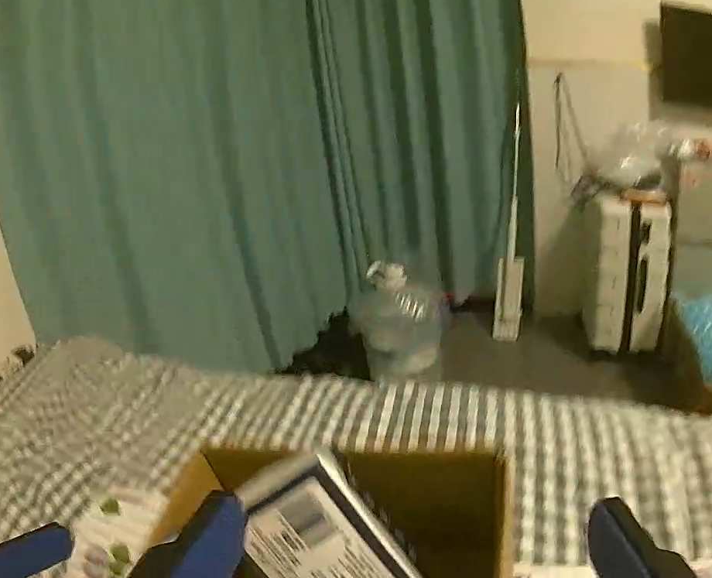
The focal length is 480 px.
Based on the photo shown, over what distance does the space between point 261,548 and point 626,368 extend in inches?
67.41

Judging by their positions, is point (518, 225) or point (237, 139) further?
point (518, 225)

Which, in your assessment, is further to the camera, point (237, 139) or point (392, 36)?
point (392, 36)

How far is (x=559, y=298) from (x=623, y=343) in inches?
18.27

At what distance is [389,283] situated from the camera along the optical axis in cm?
157.1

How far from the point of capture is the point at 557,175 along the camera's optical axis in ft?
6.016

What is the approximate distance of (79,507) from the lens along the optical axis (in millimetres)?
417

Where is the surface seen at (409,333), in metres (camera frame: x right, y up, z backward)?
(0.177, -0.147, -1.590)

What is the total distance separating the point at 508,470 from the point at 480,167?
193.1 cm

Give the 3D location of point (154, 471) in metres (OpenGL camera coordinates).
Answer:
(-0.220, -0.183, -0.449)

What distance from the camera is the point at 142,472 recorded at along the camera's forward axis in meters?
0.449

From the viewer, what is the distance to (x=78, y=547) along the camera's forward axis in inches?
14.54

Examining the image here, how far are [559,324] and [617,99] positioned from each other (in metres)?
1.020

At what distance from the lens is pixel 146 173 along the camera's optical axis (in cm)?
120.4

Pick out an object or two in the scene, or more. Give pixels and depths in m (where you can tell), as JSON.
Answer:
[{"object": "grey checked sheet", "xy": [573, 436], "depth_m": 0.392}, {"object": "open cardboard box", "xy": [496, 568]}, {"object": "water jug", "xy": [399, 320]}]

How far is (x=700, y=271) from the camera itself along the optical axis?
136.0cm

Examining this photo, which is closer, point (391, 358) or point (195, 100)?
point (195, 100)

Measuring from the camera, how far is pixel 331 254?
7.295 ft
